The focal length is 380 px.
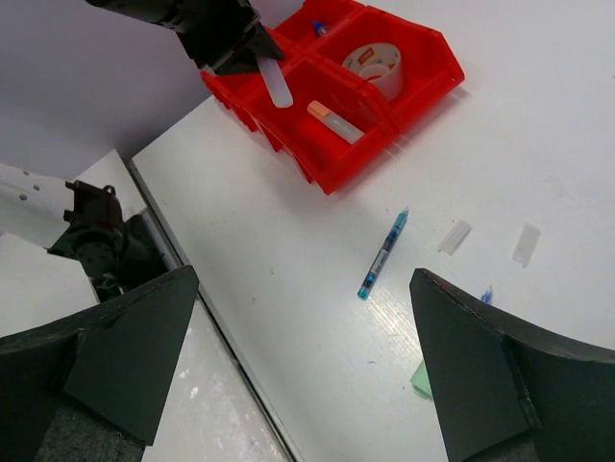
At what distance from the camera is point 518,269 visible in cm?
37.7

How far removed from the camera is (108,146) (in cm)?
69.6

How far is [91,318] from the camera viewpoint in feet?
0.301

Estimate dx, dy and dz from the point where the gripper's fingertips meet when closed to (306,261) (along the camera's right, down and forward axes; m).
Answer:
(-0.006, 0.021, 0.313)

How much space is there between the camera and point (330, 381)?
1.257ft

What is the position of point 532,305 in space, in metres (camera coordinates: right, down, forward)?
(0.207, 0.074, 0.356)

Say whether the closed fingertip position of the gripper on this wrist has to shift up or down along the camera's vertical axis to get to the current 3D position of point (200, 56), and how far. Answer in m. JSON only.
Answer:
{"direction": "up", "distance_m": 0.184}

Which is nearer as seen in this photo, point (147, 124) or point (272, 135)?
point (272, 135)

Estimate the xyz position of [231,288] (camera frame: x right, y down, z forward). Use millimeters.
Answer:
(-107, 76, 478)

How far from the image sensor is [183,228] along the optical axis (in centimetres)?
55.6

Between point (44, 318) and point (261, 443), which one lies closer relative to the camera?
point (261, 443)

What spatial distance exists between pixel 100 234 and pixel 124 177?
0.869 ft

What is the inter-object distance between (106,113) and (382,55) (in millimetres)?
483

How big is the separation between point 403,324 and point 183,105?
23.24 inches

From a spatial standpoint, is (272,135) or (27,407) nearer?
(27,407)

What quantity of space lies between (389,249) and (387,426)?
18.1 cm

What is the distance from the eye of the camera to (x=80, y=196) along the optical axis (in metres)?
0.425

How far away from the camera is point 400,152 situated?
19.51 inches

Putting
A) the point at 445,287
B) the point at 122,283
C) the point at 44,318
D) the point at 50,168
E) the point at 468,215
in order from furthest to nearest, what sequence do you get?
the point at 50,168 → the point at 44,318 → the point at 122,283 → the point at 468,215 → the point at 445,287

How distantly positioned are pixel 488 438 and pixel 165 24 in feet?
1.156

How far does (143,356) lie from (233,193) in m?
0.465

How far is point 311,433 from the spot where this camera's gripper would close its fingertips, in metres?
0.281

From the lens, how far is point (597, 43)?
47.9 cm

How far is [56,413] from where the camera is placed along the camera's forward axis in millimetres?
72

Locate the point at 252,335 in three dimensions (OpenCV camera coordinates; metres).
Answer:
(-0.074, 0.124, 0.436)

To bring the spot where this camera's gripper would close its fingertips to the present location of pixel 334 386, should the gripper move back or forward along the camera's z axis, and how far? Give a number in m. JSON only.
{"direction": "forward", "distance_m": 0.230}

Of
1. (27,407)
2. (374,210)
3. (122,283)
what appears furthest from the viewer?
(122,283)
